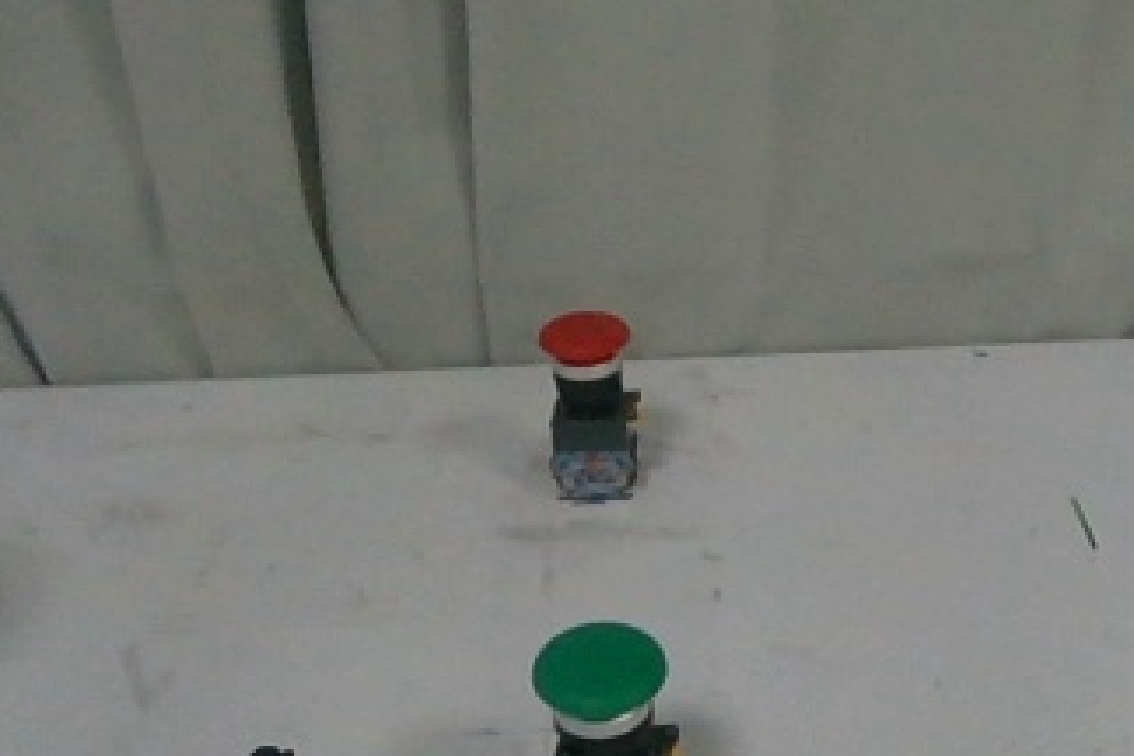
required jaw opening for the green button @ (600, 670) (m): 0.037
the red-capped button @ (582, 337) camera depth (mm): 578
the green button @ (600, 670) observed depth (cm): 39.4
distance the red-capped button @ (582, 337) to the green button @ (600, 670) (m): 0.214
